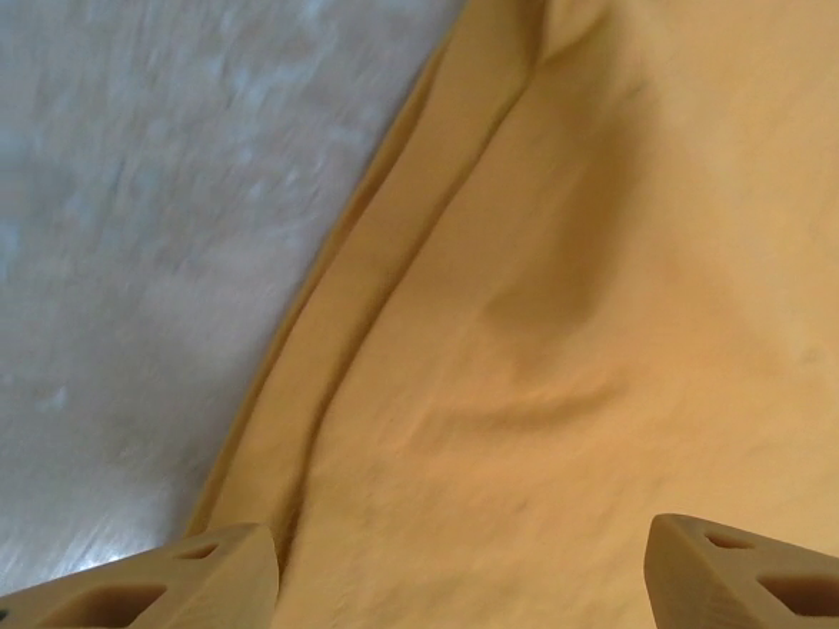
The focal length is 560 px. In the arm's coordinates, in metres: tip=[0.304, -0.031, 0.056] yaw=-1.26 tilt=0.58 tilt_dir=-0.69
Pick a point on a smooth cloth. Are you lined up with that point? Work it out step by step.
Smooth cloth: at (608, 296)
Spot straight below the gripper: (373, 465)
Error right in the image ~ 0.066 m
Error up in the image ~ 0.036 m
Image right, in the arm's axes = (cos(yaw), sin(yaw)) = (cos(-1.26), sin(-1.26)) = (0.306, -0.952)
Image up, in the arm's axes = (-sin(yaw), cos(yaw)) = (0.952, 0.306)
Move = error right * image right + error up * image up = 0.066 * (0.306, -0.952) + 0.036 * (0.952, 0.306) = (0.054, -0.052) m
Target = tip + move = (0.304, -0.031) + (0.054, -0.052) = (0.358, -0.083) m
Distance to move = sqrt(0.054**2 + (-0.052)**2) = 0.075 m
Lined up (within 0.02 m)? 0.075 >= 0.02, so no
